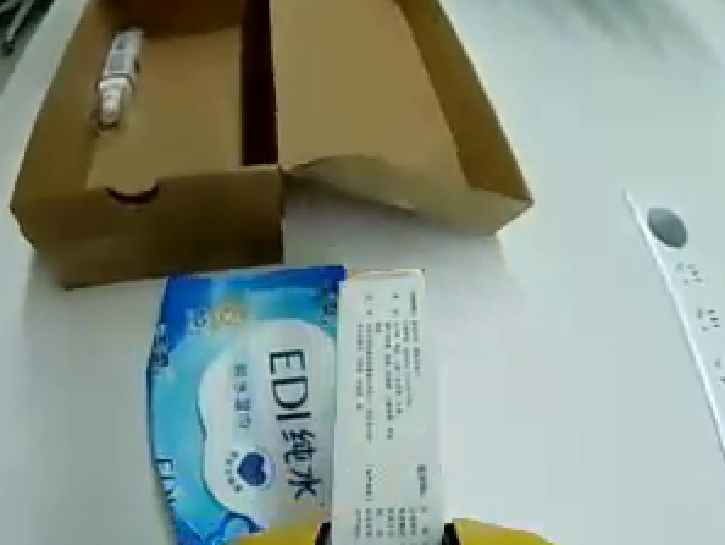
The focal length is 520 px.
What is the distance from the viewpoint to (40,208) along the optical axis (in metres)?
0.236

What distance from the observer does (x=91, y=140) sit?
0.359 metres

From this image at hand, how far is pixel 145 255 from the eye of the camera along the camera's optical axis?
290 mm

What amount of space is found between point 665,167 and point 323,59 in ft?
1.058

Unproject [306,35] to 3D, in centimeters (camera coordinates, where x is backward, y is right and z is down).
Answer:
(-33.9, -4.1, -16.9)

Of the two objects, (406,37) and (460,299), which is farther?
(406,37)

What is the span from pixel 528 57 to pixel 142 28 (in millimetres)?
390

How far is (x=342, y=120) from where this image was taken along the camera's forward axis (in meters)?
0.308

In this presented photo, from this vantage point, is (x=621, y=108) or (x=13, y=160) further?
(x=621, y=108)

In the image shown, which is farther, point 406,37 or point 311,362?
point 406,37

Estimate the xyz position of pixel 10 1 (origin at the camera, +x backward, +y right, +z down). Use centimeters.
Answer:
(-173.2, -164.4, -127.9)

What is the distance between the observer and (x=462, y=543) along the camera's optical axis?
0.305ft

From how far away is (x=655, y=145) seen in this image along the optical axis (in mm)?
431

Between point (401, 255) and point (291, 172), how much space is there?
0.112 m

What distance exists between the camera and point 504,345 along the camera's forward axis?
1.012 feet

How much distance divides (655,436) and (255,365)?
25.1 centimetres

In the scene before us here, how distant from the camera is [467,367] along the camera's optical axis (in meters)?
0.299

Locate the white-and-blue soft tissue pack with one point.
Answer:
(325, 455)
